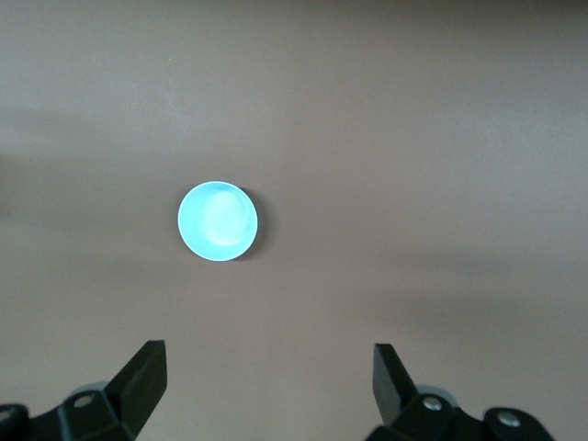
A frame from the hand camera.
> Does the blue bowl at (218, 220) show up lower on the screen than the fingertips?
No
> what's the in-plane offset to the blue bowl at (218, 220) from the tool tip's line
Left 4.3 inches, up 0.6 inches
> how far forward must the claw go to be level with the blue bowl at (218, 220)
16.0 inches
